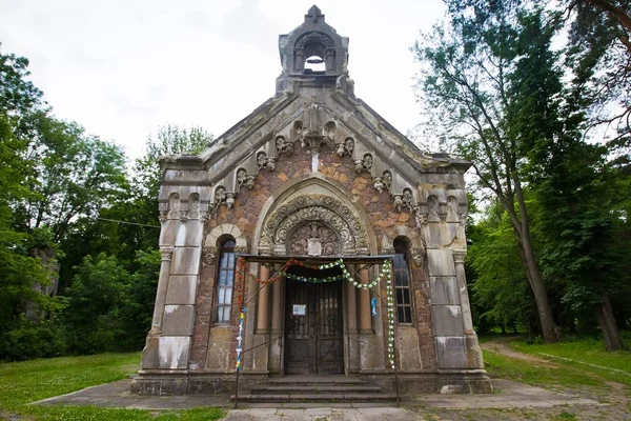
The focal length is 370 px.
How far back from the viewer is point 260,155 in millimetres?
10195

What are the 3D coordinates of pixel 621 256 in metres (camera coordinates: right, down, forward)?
(11.62, 1.74, 14.20)

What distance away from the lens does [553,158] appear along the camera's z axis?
15.8 meters

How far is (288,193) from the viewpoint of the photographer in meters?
10.2

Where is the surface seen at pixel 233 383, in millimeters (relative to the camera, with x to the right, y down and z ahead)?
(-1868, 3966, 8555)

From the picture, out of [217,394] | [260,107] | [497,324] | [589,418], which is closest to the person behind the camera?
[589,418]

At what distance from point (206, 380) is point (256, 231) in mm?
3680

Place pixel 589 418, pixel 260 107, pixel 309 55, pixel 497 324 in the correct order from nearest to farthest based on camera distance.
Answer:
pixel 589 418
pixel 260 107
pixel 309 55
pixel 497 324

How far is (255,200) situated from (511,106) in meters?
14.4

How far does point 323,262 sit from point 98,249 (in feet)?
88.5

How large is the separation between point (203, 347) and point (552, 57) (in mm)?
18056

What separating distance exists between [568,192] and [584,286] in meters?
3.91

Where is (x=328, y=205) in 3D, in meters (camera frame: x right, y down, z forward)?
(0.36, -0.13, 10.08)

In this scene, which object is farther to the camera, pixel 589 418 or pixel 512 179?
pixel 512 179

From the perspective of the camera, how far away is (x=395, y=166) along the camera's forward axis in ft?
33.3

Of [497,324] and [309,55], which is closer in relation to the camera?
[309,55]

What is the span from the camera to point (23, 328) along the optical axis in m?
17.0

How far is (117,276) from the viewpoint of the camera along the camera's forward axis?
21531 mm

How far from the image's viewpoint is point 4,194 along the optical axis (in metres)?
14.6

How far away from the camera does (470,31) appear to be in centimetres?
1510

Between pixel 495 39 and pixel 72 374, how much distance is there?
1954 cm

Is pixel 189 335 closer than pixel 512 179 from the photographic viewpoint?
Yes

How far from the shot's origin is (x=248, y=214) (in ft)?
32.5
